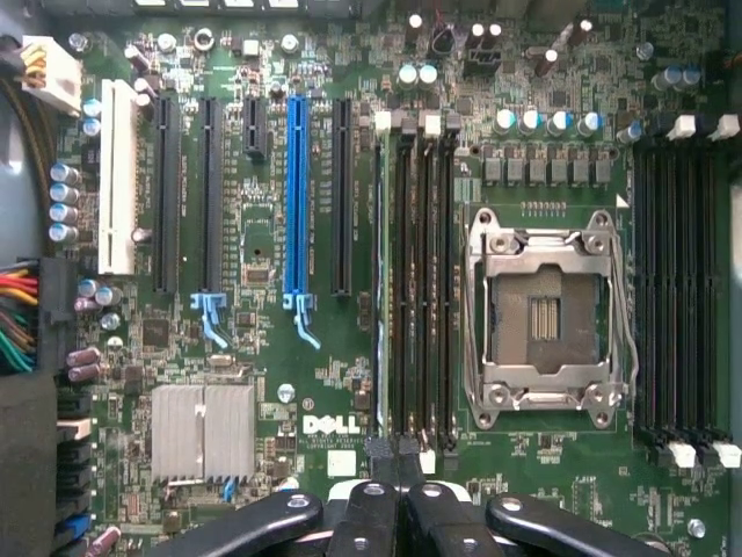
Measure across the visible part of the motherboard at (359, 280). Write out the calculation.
Real size ≈ 30.8 cm
Endpoints: (79, 284), (726, 277)
Apparent size = √((726 - 79)² + (284 - 277)²) = 647 px
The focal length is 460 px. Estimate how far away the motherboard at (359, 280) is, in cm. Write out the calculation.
Depth = focal length · real size / apparent size = 460 · 30.8 / 647 = 21.9 cm
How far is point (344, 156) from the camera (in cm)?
21.3
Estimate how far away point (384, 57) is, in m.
0.22
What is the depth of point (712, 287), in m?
0.22
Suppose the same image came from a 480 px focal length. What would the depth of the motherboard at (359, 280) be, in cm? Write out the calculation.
Depth = focal length · real size / apparent size = 480 · 30.8 / 647 = 22.9 cm
